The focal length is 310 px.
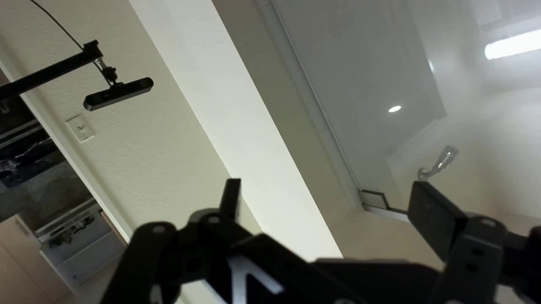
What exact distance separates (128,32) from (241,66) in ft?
2.829

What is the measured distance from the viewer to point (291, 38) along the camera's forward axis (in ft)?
3.368

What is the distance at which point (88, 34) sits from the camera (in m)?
1.431

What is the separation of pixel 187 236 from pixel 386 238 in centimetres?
122.7

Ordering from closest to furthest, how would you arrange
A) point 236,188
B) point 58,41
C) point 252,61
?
point 236,188
point 252,61
point 58,41

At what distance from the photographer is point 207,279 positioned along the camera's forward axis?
114 millimetres

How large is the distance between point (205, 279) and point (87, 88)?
1.706 m

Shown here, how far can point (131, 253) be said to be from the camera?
9.5 cm

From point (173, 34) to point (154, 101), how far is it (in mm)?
455

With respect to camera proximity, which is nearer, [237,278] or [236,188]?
[237,278]

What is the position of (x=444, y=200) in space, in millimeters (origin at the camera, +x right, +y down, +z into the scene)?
(75, 20, 134)

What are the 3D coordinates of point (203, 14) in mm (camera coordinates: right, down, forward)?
(-208, -434, 967)

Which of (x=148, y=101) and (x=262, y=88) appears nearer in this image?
(x=262, y=88)

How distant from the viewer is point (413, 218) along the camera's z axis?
0.158 meters

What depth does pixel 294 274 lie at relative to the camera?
81 mm

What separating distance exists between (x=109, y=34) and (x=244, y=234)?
1.657 meters

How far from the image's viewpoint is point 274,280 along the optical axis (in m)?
0.080

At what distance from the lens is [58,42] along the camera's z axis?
1433mm

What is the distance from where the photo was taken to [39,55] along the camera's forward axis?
1.426 metres

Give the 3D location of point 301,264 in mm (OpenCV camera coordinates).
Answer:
(8, 31, 86)

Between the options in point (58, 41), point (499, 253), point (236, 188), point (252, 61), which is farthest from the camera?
point (58, 41)

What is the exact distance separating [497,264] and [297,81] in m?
0.987

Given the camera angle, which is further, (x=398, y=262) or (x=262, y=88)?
(x=262, y=88)
